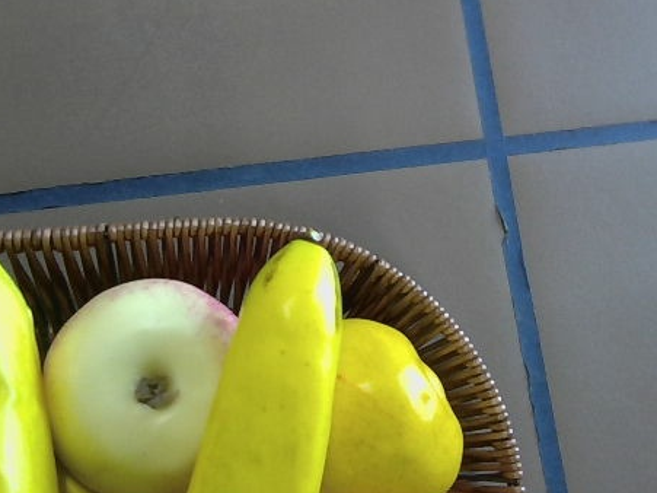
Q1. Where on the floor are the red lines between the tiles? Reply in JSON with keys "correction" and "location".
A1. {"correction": "The lines between the tiles are blue, not red.", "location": "One runs across the photo and another runs down its right side, crossing at the upper right."}

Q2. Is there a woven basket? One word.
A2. Yes

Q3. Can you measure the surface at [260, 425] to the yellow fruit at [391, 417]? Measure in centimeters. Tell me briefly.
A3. Best guess: 5.2 cm.

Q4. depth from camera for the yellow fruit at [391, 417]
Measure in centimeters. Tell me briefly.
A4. It's 22.5 cm away.

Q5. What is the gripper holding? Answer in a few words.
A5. Nothing visible; no gripper in view

